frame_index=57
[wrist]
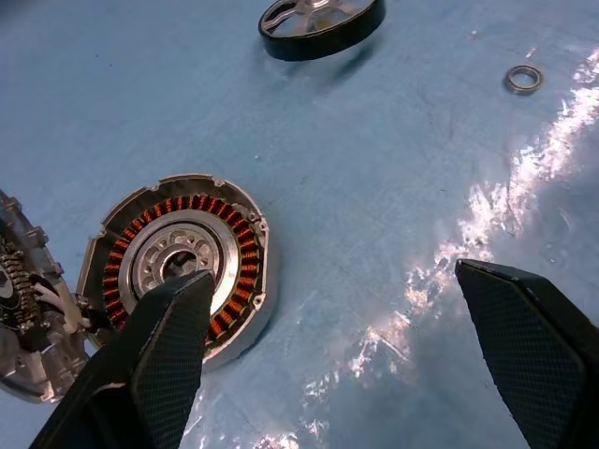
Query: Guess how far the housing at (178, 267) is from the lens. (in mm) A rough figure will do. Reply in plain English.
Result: 184 millimetres or so.
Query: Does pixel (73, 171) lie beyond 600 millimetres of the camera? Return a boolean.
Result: False
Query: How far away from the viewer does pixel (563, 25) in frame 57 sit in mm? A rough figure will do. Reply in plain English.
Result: It's roughly 227 millimetres from the lens.
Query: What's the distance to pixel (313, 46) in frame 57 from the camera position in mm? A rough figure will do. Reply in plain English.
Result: Maybe 226 millimetres.
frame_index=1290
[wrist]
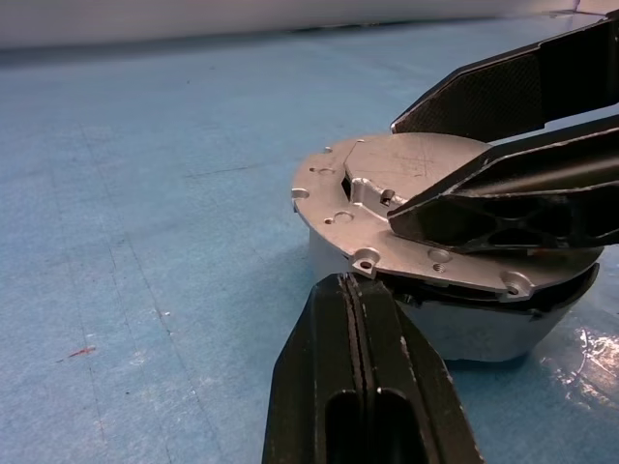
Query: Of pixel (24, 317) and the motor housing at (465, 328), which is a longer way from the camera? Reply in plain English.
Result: Pixel (24, 317) sits farther back.
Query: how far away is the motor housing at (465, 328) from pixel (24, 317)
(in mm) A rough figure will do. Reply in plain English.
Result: Best guess: 144 millimetres.
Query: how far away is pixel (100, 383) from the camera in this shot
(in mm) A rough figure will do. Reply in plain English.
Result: Its depth is about 112 millimetres.
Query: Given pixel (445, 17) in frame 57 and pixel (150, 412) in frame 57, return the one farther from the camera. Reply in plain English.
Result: The farther one is pixel (445, 17) in frame 57.
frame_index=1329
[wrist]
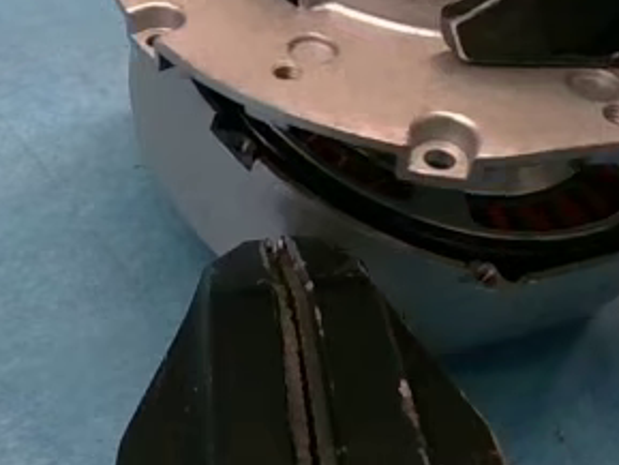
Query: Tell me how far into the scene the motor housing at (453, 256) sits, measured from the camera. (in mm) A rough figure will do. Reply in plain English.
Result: Around 102 millimetres.
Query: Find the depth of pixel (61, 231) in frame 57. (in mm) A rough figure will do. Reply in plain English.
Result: Looks like 229 millimetres.
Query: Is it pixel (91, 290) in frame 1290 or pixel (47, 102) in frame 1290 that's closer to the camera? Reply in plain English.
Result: Pixel (91, 290) in frame 1290 is closer to the camera.
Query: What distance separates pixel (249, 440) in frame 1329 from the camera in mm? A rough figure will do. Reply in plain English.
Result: 66 millimetres.
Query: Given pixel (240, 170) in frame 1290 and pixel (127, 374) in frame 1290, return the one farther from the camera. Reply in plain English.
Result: It would be pixel (240, 170) in frame 1290.
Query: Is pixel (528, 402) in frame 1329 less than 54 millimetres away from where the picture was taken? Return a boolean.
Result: False
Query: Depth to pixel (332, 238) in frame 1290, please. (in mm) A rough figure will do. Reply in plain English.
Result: Looks like 100 millimetres.
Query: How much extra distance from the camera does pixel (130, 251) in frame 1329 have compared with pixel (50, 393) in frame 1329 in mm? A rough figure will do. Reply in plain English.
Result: It's 21 millimetres deeper.
